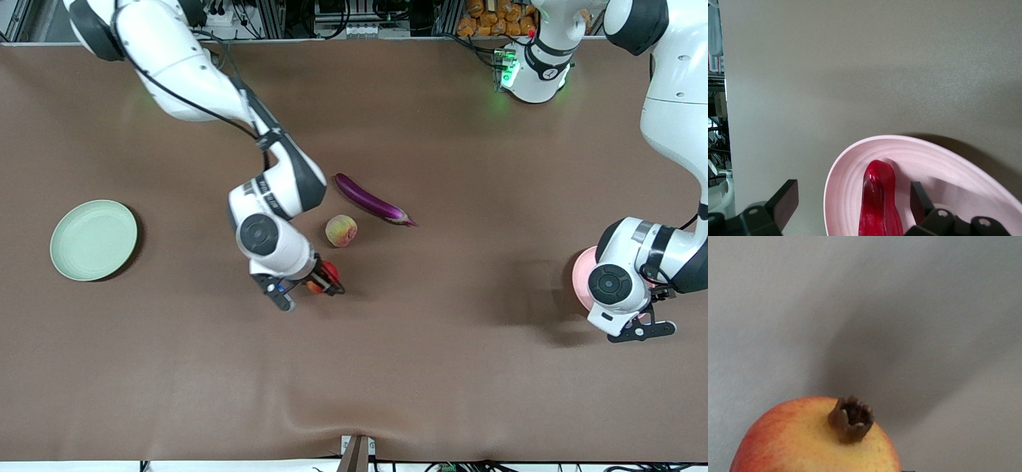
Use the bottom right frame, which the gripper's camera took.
Of the surface at x=851, y=438 and the surface at x=909, y=321, the one farther from the camera is the surface at x=909, y=321.
Depth-wise, the surface at x=980, y=470 exceeds the surface at x=868, y=295 by 3 centimeters.
Looking through the camera, the surface at x=854, y=407 is about 14 centimeters away.
The Euclidean distance from the surface at x=849, y=401 to the surface at x=909, y=321 measures 8 centimeters.
The surface at x=849, y=401 sits 14 centimeters from the camera.
In this image, the depth of the surface at x=835, y=375 is roughly 21 centimeters.
From the surface at x=868, y=295 to the surface at x=835, y=375 it is 5 centimeters.
